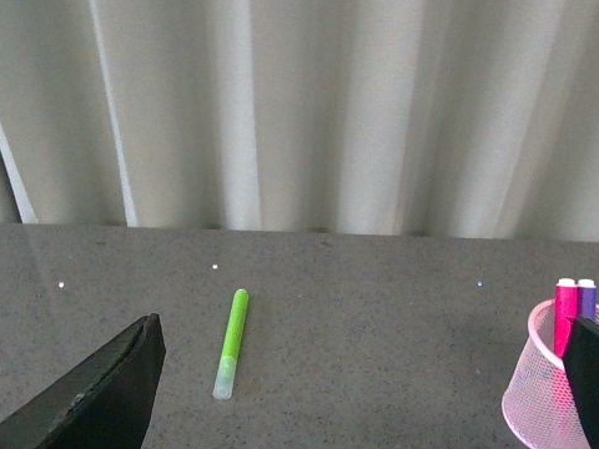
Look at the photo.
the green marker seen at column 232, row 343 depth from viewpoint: 46.8 centimeters
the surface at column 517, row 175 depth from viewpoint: 60.6 centimeters
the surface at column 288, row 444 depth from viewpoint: 38.7 centimeters
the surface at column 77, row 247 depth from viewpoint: 61.6 centimeters
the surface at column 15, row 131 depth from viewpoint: 58.0 centimeters
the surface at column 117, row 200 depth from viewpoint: 67.0 centimeters
